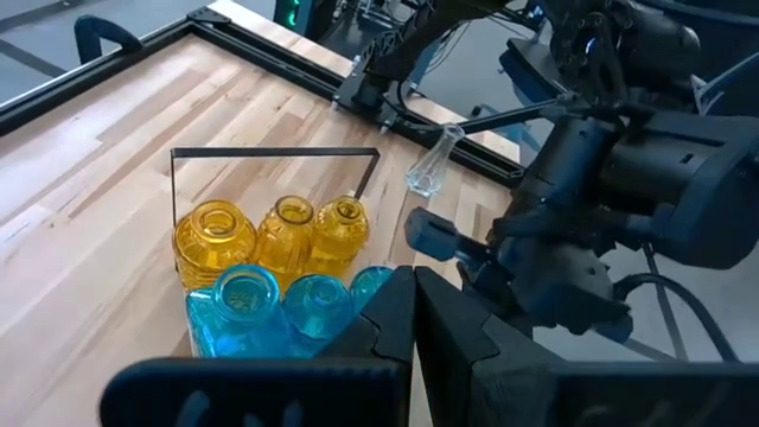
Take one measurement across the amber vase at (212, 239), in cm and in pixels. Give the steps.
True size ≈ 7.1 cm
Edge pixels: (177, 263), (245, 218)
Size in the image = √((245 - 177)² + (263 - 218)²) = 82 px
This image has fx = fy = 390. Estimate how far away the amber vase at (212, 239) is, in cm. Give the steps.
Depth = focal length × true size / size in the image = 390 × 7.1 / 82 = 33.8 cm
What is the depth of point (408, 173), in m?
0.686
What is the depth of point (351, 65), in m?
0.871
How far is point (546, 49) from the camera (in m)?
2.489
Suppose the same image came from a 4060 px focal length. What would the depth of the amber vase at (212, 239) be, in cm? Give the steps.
Depth = focal length × true size / size in the image = 4060 × 7.1 / 82 = 351.5 cm
